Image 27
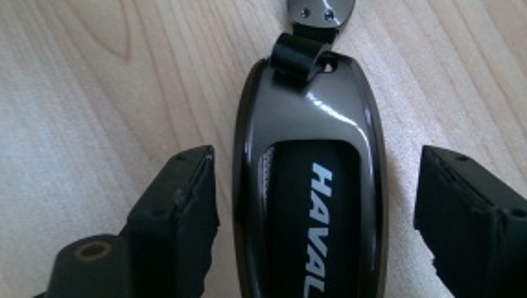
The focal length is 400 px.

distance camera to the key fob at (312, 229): 104mm.
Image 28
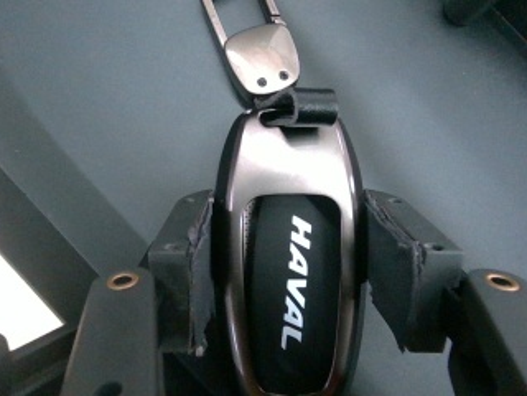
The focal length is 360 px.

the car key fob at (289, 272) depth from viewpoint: 88mm.
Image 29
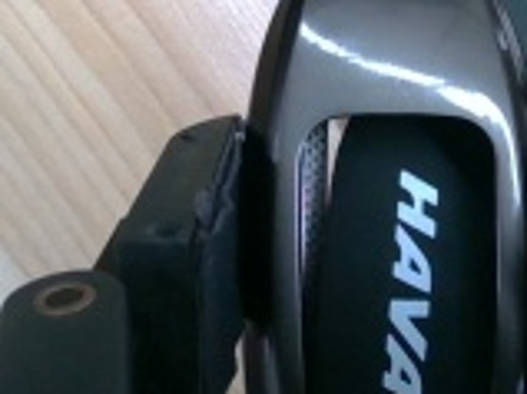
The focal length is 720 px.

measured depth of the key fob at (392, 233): 89mm.
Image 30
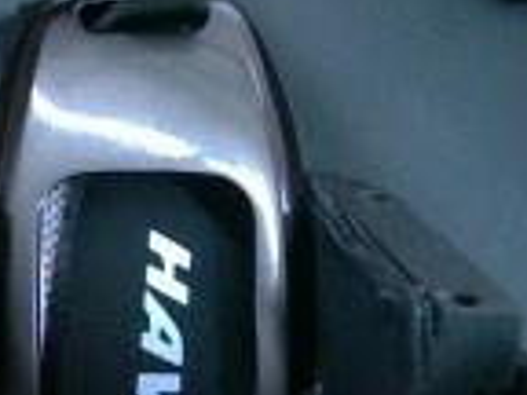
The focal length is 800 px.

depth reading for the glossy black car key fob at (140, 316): 88mm.
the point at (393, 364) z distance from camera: 79mm.
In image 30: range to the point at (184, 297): 89mm.
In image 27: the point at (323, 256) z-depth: 104mm.
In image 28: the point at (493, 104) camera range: 116mm.
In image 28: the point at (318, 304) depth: 87mm.
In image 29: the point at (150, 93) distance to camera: 230mm.
